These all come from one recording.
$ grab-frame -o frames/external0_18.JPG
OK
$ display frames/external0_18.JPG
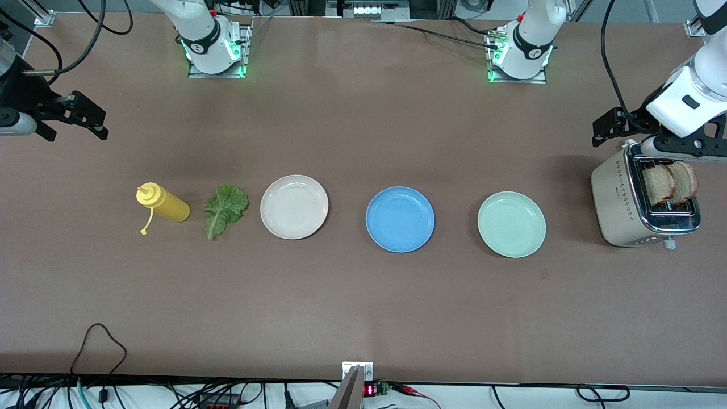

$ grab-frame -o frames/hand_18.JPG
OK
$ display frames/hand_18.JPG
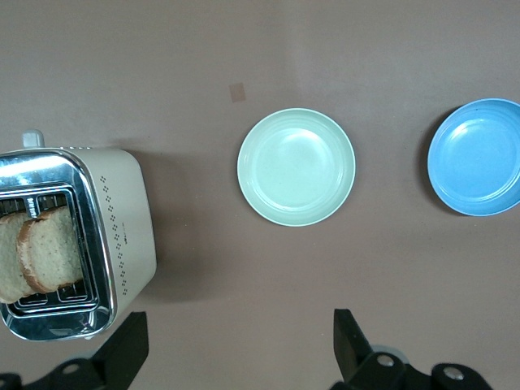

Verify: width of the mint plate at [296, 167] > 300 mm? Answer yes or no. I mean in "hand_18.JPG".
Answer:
No
